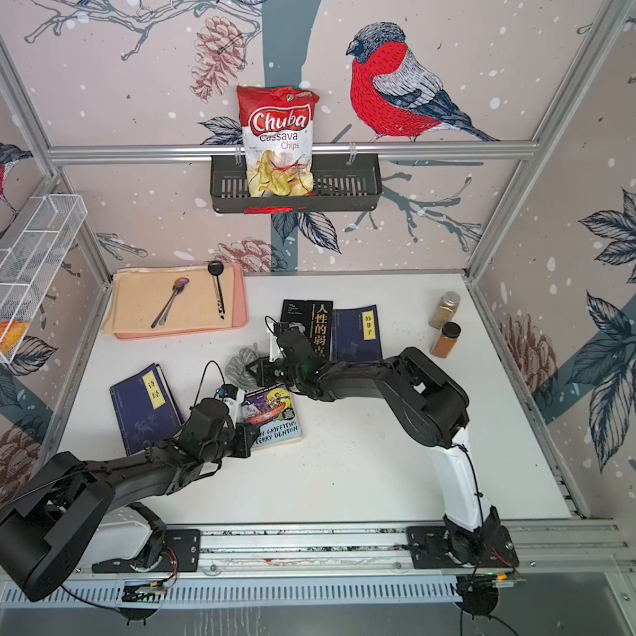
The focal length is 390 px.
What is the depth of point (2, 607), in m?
0.701
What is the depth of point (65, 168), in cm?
99.2
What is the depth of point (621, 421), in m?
0.759
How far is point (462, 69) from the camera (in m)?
0.846
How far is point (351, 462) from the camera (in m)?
0.864
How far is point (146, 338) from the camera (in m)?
1.084
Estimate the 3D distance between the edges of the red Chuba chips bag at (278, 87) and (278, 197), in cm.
22.8
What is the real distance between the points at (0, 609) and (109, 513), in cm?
49.3
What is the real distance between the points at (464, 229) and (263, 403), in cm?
82.4
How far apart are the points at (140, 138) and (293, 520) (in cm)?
94.0
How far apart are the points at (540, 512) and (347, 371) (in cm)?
52.2
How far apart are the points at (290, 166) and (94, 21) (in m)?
0.476
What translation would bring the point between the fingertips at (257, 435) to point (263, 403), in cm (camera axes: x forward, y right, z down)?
4.9, 1.3, -6.0
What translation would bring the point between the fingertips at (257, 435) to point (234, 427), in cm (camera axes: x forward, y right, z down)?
-8.5, -4.5, -4.5
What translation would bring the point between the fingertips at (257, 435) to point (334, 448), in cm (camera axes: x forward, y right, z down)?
0.3, 17.6, 3.0
